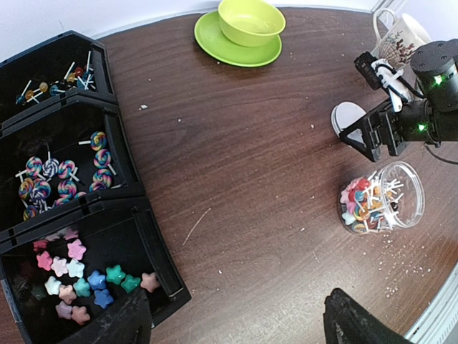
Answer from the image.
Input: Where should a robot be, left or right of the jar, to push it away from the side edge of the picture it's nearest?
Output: right
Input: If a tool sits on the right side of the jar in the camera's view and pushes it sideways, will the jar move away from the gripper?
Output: no
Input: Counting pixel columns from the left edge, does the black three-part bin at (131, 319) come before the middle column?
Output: yes
